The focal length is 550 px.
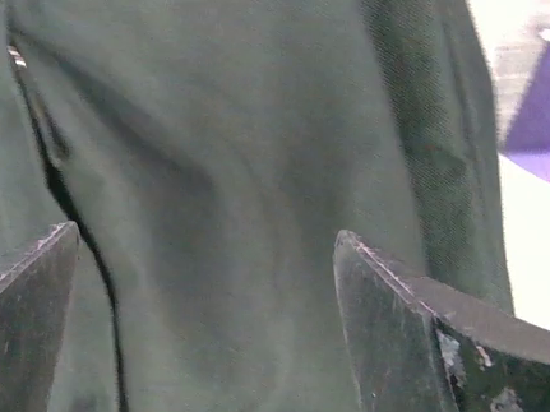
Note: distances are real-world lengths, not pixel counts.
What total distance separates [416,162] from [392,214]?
0.074ft

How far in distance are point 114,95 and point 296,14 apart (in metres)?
0.08

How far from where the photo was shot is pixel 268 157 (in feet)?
0.73

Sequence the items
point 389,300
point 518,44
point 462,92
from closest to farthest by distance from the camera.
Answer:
point 389,300, point 462,92, point 518,44

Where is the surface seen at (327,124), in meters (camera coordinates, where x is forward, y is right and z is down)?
(0.214, 0.019, -0.032)

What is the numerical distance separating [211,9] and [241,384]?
0.15m

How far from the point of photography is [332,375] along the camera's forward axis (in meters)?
0.23

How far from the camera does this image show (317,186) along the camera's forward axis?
220 mm

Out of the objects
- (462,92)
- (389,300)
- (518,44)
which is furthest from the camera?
(518,44)

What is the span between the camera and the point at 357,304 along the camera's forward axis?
0.13 metres

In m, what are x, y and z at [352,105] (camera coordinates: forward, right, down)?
(0.211, 0.029, -0.038)

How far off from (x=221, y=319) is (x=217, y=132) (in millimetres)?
77

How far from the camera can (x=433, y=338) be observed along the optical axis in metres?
0.09

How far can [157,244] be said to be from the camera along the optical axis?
0.736ft

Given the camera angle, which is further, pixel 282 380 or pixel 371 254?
pixel 282 380

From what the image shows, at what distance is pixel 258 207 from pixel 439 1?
0.336 feet

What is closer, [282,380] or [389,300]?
[389,300]

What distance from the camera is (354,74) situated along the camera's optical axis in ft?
0.68

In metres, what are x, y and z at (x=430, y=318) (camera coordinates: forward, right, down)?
(0.091, 0.024, 0.018)

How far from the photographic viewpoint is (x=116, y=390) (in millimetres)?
236

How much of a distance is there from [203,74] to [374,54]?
6.7cm

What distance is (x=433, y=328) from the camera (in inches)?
3.49

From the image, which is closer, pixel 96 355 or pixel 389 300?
pixel 389 300
